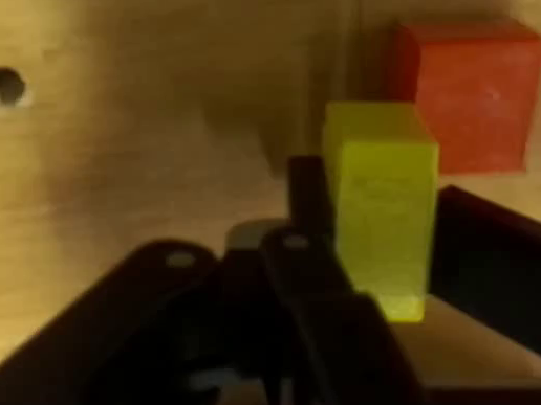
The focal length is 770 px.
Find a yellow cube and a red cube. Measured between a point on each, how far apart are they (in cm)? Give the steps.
Yellow cube: at (385, 215), depth ≈ 14.3 cm
Red cube: at (480, 104), depth ≈ 16.3 cm
Offset across the image ≈ 3.2 cm
Depth offset = 16.3 - 14.3 = 2.0 cm
Distance = √(offset across the image² + depth offset²) = √(3.2² + 2.0²) = 3.8 cm
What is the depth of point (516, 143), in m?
0.169
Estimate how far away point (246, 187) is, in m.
0.186
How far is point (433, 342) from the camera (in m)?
0.216
